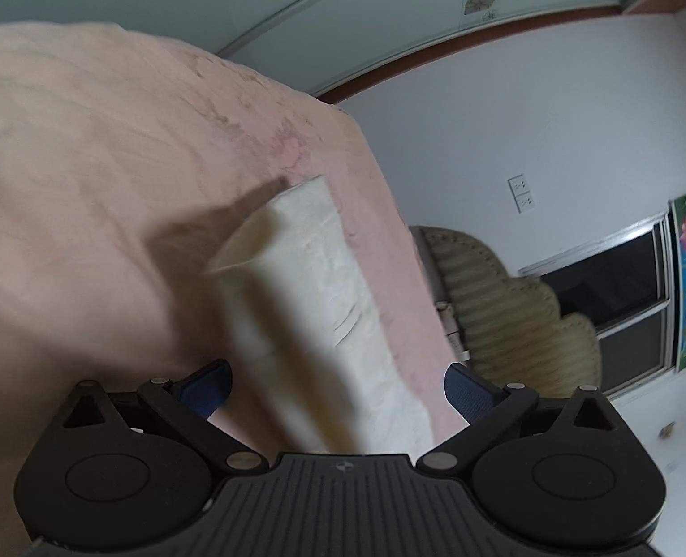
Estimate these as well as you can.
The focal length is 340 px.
From where this photo was taken, how far away is the spot at (401, 496)? Round it. Write numbers in words. -> two inches
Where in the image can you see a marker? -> not in view
More than 20 inches between the camera and the spot at (608, 143)? -> yes
At what distance from the camera does the pink bed near (101, 164) appear? Round it. Write numbers in words. -> five inches
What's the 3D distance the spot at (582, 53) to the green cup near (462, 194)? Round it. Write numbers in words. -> not found
